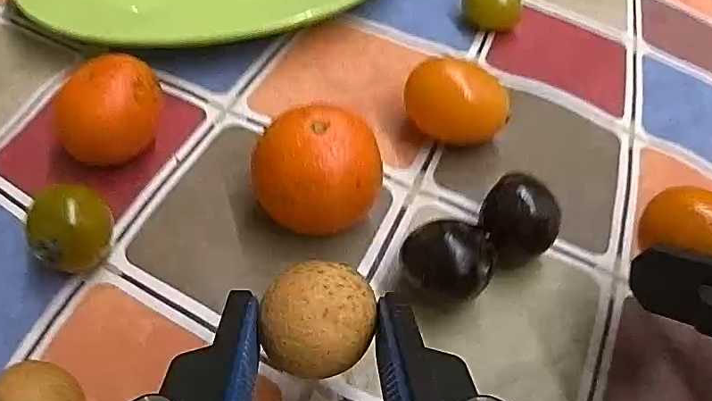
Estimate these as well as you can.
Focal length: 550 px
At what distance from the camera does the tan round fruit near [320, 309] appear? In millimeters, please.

113 mm.

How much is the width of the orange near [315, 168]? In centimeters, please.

3.9 cm.

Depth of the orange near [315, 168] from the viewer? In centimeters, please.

15.3 cm.

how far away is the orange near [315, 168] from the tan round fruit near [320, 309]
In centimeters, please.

5.0 cm.

